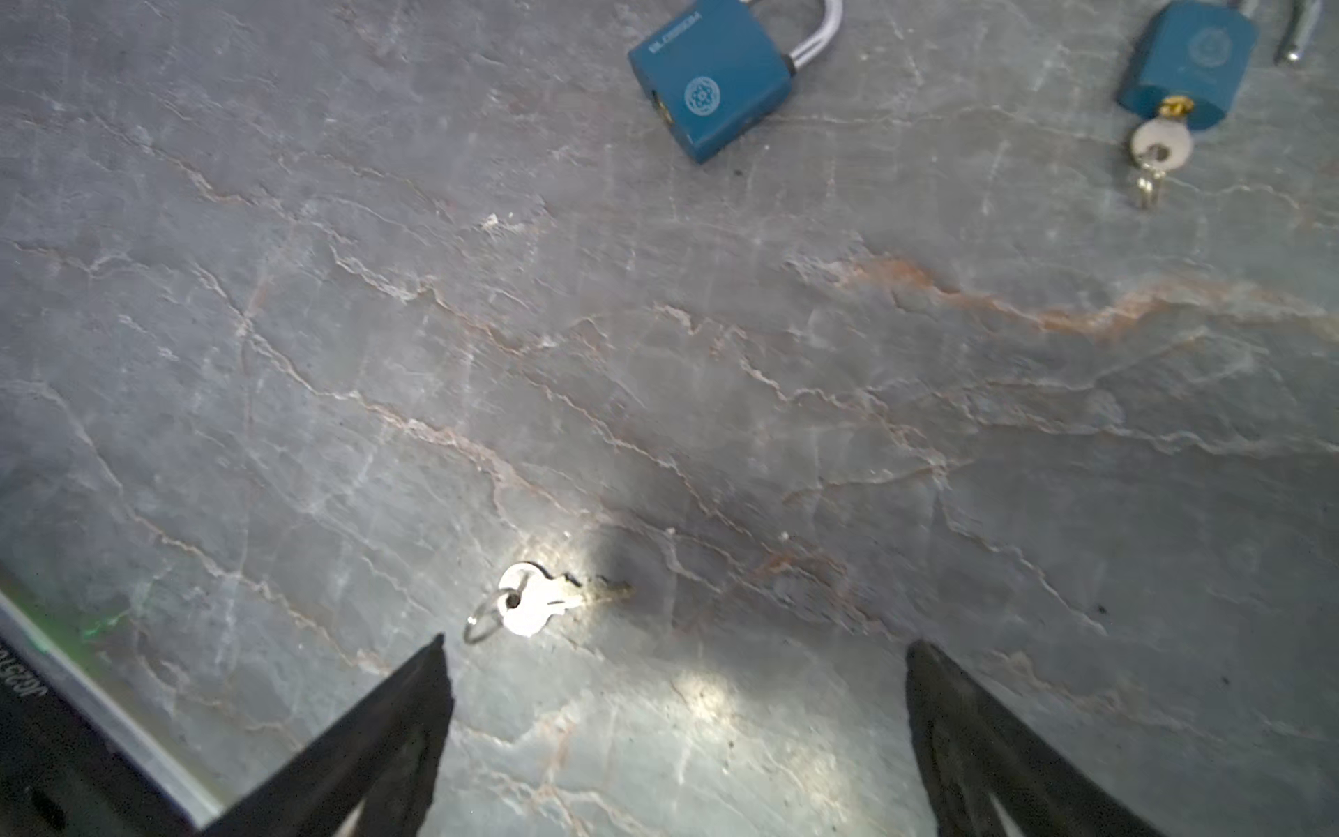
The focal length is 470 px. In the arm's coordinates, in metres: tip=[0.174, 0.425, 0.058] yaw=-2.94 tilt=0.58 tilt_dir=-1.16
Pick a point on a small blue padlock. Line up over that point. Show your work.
Small blue padlock: pixel (713, 71)
Where the gripper would land: (694, 600)
Offset right in the image ≈ 0.008 m
Offset up in the image ≈ 0.145 m
Image right, in the arm's axes = (cos(yaw), sin(yaw)) = (cos(-2.94), sin(-2.94)) = (-0.980, -0.200)
Image up, in the arm's axes = (-sin(yaw), cos(yaw)) = (0.200, -0.980)
Move = offset right * image right + offset up * image up = 0.008 * (-0.980, -0.200) + 0.145 * (0.200, -0.980) = (0.021, -0.144) m
Target = tip + move = (0.174, 0.425) + (0.021, -0.144) = (0.195, 0.281) m
Length of the move = sqrt(0.021^2 + (-0.144)^2) = 0.146 m
Lined up before moving (within 0.02 m)? 0.146 >= 0.02, so no
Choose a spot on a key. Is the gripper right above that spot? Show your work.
Key: pixel (1160, 141)
Where the gripper would land: (694, 600)
Offset right in the image ≈ 0.132 m
Offset up in the image ≈ 0.121 m
Image right, in the arm's axes = (cos(yaw), sin(yaw)) = (cos(-2.94), sin(-2.94)) = (-0.980, -0.200)
Image up, in the arm's axes = (-sin(yaw), cos(yaw)) = (0.200, -0.980)
Move = offset right * image right + offset up * image up = 0.132 * (-0.980, -0.200) + 0.121 * (0.200, -0.980) = (-0.105, -0.145) m
Target = tip + move = (0.174, 0.425) + (-0.105, -0.145) = (0.069, 0.280) m
Length of the move = sqrt((-0.105)^2 + (-0.145)^2) = 0.179 m
Lined up (within 0.02 m)? 0.179 >= 0.02, so no
